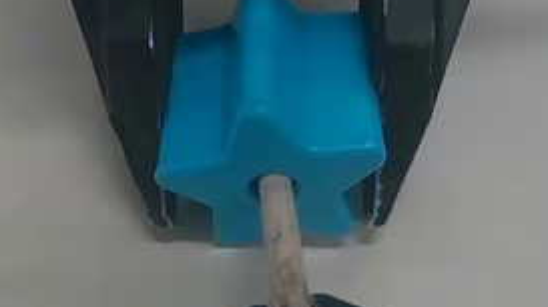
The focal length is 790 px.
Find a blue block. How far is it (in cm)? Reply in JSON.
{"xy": [267, 137], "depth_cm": 10.9}
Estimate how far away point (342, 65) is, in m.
0.120
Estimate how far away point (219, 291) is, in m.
0.130
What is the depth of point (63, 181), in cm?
14.1
